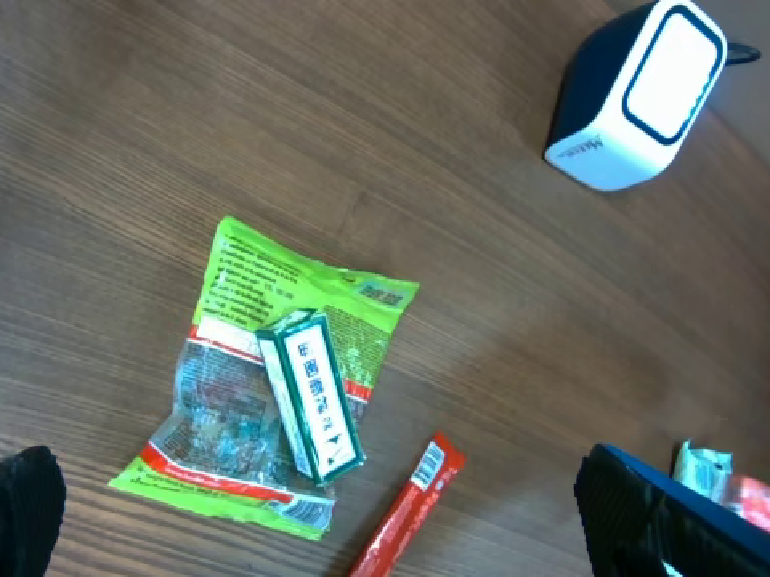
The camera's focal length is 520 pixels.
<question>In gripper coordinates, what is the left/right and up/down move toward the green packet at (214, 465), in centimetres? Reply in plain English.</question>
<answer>Move the gripper 5.9 cm left and 13.7 cm down.</answer>
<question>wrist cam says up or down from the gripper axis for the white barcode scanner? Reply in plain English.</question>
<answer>Go up.</answer>
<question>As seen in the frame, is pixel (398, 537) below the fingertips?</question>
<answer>Yes.</answer>
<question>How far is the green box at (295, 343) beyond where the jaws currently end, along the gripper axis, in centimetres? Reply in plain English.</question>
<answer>17.1 cm in the pointing direction.</answer>
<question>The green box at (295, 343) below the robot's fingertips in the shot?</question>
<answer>No.</answer>
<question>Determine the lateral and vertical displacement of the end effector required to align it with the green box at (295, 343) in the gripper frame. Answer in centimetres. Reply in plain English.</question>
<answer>Aligning the claw with the green box at (295, 343) in gripper coordinates takes 1.5 cm left and 7.9 cm down.</answer>
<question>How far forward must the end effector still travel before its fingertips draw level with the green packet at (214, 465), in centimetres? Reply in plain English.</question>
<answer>I'd say 14.0 cm.</answer>
